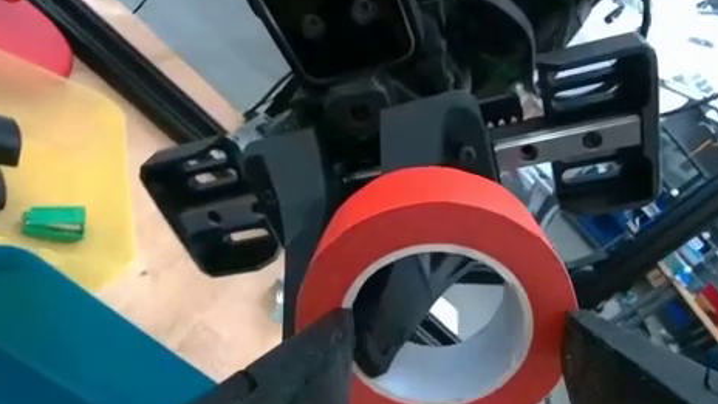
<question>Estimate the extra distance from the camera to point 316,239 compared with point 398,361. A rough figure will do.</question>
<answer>2 centimeters.</answer>
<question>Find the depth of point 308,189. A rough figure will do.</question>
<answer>16 centimeters.</answer>
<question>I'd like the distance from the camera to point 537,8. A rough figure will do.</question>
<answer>21 centimeters.</answer>
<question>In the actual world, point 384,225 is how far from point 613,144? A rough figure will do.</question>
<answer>10 centimeters.</answer>
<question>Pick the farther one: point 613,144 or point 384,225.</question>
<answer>Point 613,144.</answer>
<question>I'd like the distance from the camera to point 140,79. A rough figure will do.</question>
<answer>60 centimeters.</answer>
